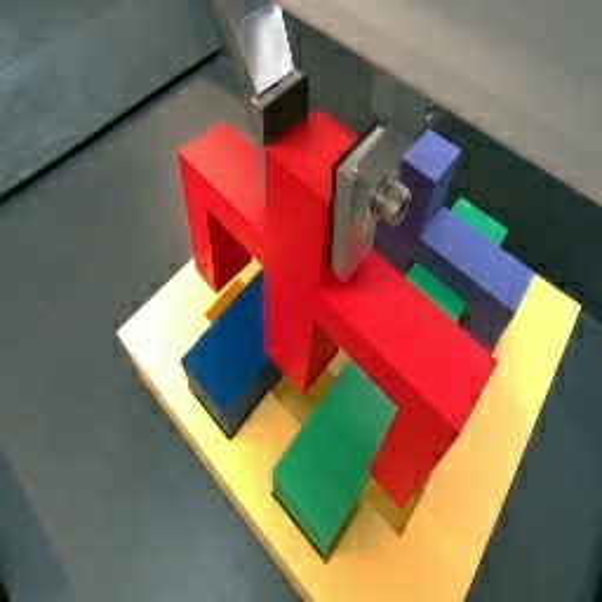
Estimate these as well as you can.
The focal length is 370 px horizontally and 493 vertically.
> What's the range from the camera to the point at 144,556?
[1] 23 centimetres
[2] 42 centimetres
1
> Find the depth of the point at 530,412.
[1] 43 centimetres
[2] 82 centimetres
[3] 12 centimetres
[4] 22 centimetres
4
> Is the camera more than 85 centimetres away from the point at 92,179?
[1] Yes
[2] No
2
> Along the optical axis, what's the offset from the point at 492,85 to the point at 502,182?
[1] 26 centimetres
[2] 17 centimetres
1
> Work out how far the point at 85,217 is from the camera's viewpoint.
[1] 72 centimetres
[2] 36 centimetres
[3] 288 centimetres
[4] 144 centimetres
2
